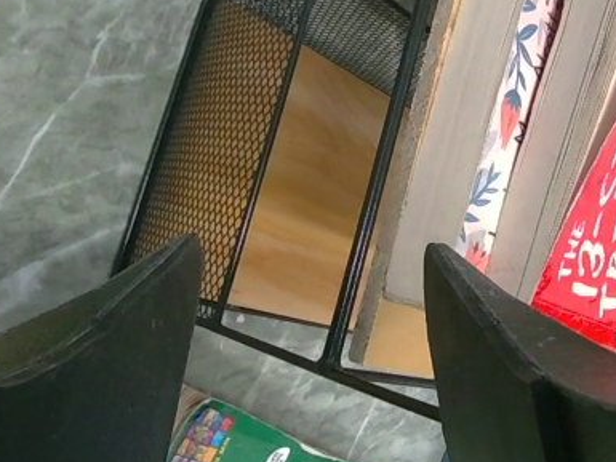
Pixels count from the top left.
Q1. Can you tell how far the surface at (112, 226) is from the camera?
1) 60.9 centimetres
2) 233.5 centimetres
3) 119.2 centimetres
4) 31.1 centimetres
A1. 4

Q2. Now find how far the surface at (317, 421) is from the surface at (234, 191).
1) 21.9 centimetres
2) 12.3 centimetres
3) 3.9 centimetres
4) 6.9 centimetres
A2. 1

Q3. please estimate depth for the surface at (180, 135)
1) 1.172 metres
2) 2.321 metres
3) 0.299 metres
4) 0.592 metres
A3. 3

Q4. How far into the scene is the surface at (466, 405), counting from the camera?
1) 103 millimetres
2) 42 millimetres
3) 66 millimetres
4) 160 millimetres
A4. 1

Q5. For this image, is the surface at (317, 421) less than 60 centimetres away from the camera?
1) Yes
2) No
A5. 1

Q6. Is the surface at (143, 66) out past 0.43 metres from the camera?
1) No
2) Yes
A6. 1

